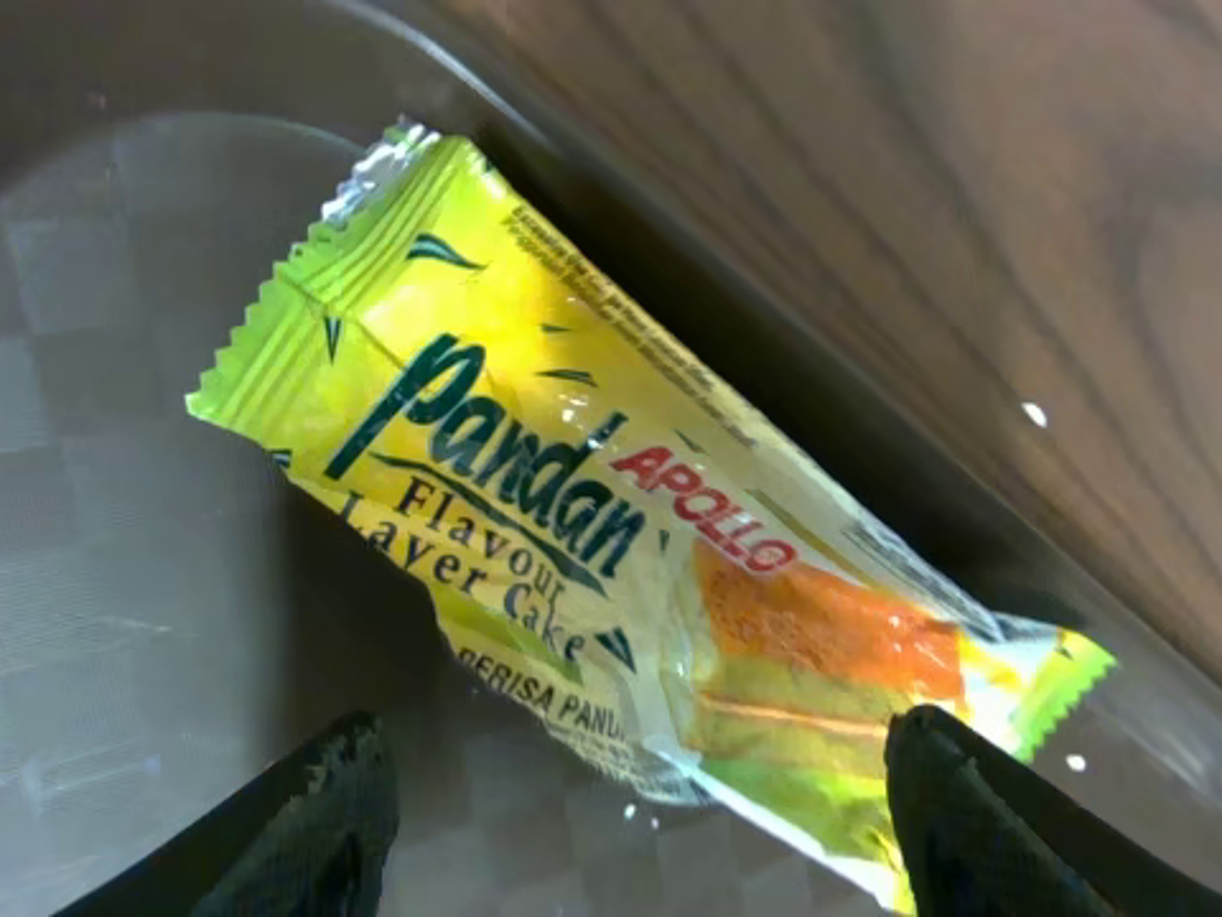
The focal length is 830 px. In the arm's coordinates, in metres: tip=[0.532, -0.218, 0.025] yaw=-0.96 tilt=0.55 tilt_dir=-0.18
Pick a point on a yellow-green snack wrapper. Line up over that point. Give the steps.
Yellow-green snack wrapper: at (683, 597)
Spot straight below the gripper: (573, 699)
Error right in the image ~ 0.018 m
Error up in the image ~ 0.012 m
Image right, in the arm's axes = (cos(yaw), sin(yaw)) = (cos(-0.96), sin(-0.96)) = (0.574, -0.819)
Image up, in the arm's axes = (-sin(yaw), cos(yaw)) = (0.819, 0.574)
Move = error right * image right + error up * image up = 0.018 * (0.574, -0.819) + 0.012 * (0.819, 0.574) = (0.020, -0.008) m
Target = tip + move = (0.532, -0.218) + (0.020, -0.008) = (0.552, -0.226) m
Distance to move = sqrt(0.020**2 + (-0.008)**2) = 0.022 m
Lined up before moving (within 0.02 m)? 0.022 >= 0.02, so no
